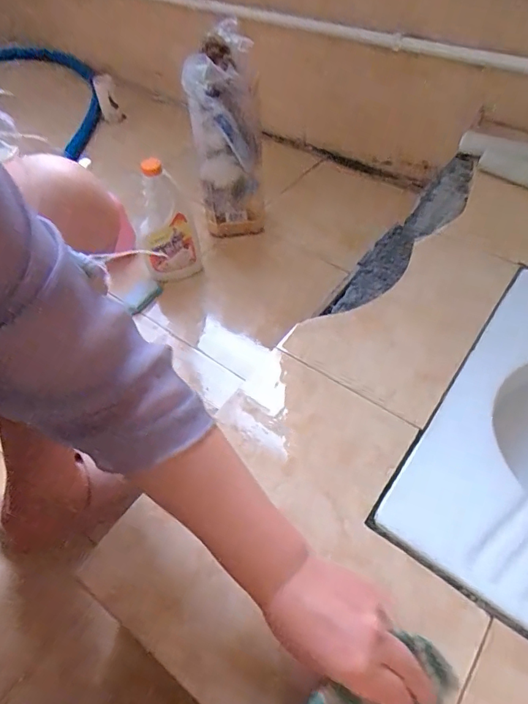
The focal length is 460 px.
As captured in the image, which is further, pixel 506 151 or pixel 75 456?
pixel 506 151

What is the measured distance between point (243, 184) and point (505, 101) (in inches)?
18.34

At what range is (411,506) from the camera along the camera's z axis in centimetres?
42.2

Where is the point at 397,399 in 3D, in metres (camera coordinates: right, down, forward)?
(0.141, 0.050, 0.490)

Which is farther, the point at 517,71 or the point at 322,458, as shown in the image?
the point at 517,71

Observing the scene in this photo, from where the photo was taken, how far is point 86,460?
22.00 inches

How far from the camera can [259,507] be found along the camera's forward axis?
1.045ft

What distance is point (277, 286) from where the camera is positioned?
2.753ft

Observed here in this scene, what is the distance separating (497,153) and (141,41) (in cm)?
109.4

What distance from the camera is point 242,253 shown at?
0.885 m

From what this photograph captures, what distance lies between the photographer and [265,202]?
3.169 ft

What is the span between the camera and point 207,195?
859 millimetres

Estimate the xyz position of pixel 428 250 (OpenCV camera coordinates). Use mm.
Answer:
(228, -141, 641)

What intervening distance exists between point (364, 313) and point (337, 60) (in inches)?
25.23

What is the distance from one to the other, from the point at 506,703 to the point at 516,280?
451 millimetres

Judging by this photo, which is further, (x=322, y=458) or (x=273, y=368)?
(x=273, y=368)

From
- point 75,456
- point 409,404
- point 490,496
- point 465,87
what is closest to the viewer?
point 490,496

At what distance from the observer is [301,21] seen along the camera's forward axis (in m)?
0.898

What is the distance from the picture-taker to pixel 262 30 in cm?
93.7

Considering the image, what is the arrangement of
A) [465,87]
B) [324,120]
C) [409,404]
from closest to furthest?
[409,404]
[465,87]
[324,120]

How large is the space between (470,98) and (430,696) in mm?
886

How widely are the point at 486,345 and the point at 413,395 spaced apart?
11.4 cm

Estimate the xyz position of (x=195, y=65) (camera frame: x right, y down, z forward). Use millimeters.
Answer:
(-105, -436, 703)
